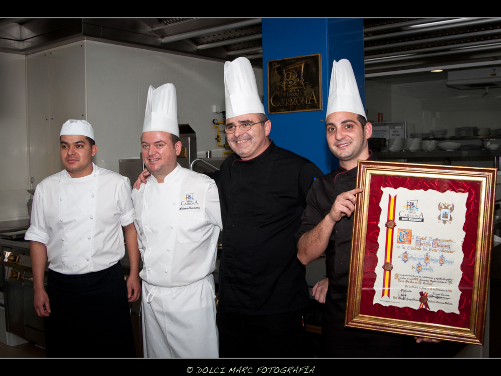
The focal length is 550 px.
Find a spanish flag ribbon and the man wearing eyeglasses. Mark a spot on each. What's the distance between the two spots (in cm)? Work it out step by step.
Spanish flag ribbon: pixel (389, 245), depth ≈ 180.7 cm
Man wearing eyeglasses: pixel (260, 230), depth ≈ 218.8 cm
Difference across the image ≈ 41.9 cm
Depth difference = 218.8 − 180.7 = 38.1 cm
Straight-line distance = √(difference across the image² + depth difference²) = √(41.9² + 38.1²) = 56.6 cm
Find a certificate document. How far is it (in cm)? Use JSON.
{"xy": [420, 249], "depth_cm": 179.1}
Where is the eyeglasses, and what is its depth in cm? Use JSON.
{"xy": [242, 127], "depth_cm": 221.5}
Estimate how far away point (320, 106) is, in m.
2.751
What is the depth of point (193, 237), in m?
2.317
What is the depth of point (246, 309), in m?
2.183
